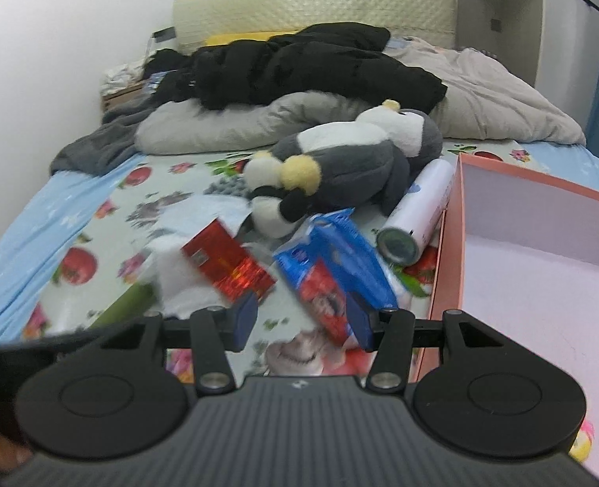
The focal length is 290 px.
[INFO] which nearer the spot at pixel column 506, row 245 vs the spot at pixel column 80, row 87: The spot at pixel column 506, row 245
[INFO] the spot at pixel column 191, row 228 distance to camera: 32.6 cm
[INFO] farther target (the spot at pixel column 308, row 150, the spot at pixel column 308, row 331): The spot at pixel column 308, row 150
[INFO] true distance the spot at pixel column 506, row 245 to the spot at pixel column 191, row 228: 41.1 cm
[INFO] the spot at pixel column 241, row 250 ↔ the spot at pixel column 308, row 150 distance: 16.6 cm
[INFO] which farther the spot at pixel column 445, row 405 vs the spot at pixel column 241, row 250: The spot at pixel column 241, row 250
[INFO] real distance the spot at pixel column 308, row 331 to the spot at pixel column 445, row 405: 24.6 cm
